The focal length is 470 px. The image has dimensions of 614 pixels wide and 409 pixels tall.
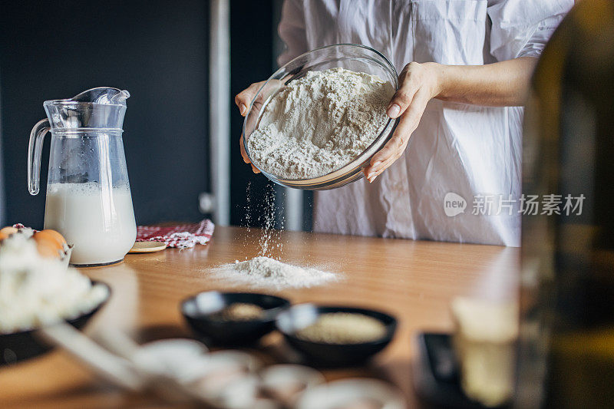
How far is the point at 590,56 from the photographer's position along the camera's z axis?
262mm

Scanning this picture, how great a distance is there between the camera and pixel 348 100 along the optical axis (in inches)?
29.3

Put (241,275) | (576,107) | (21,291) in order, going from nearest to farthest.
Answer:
(576,107), (21,291), (241,275)

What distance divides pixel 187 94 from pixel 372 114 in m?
1.73

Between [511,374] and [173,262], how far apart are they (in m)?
0.62

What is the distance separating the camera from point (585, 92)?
0.26 metres

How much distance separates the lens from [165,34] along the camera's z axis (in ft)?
7.29

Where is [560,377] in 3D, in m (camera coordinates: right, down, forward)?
(0.13, 0.09, 0.25)

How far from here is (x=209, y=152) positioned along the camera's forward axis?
2307 millimetres

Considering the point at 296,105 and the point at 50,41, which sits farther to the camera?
the point at 50,41

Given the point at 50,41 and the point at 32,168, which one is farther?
the point at 50,41

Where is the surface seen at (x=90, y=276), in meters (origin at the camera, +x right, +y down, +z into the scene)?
(-0.30, 0.10, 0.64)

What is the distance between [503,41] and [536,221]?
97 centimetres

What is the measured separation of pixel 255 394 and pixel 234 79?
6.86 ft

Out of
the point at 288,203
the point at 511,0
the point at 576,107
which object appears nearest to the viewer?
the point at 576,107

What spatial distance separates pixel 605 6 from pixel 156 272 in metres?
0.61

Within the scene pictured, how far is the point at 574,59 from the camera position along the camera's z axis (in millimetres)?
266

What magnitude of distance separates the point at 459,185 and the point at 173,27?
1697mm

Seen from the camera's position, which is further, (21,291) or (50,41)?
(50,41)

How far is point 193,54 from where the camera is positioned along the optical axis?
226 centimetres

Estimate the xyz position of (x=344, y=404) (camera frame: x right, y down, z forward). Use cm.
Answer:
(2, 11, 26)

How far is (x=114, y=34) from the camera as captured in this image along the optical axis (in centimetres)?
214

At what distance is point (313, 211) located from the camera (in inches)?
52.6
